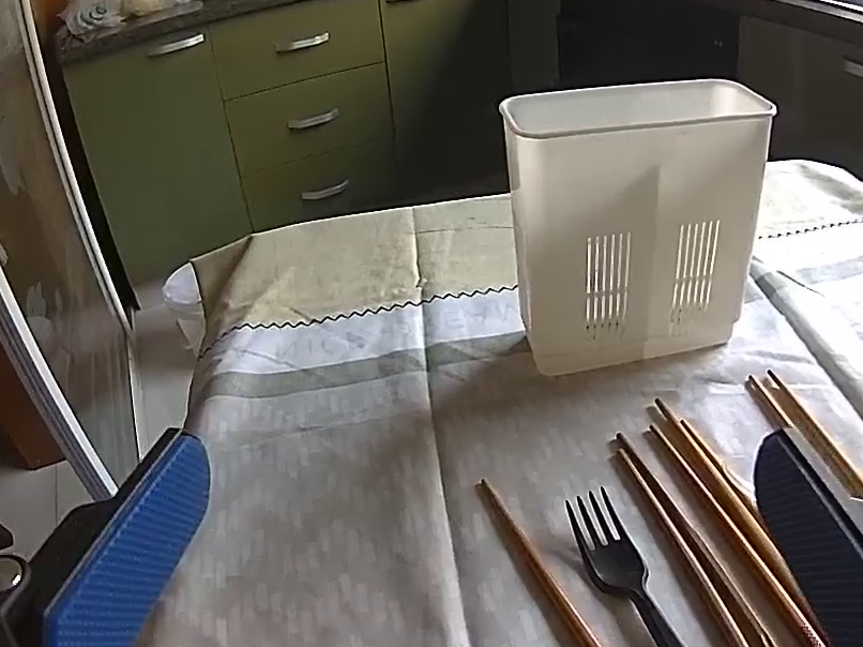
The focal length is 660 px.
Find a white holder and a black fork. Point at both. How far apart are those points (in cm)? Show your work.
White holder: pixel (636, 227), depth ≈ 34.3 cm
Black fork: pixel (657, 623), depth ≈ 24.5 cm
Gap in the image plane ≈ 17.3 cm
Depth gap = 34.3 - 24.5 = 9.8 cm
Distance = √(gap in the image plane² + depth gap²) = √(17.3² + 9.8²) = 19.9 cm
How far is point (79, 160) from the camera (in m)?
1.530
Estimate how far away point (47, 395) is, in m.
0.727
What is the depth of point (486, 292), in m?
0.478
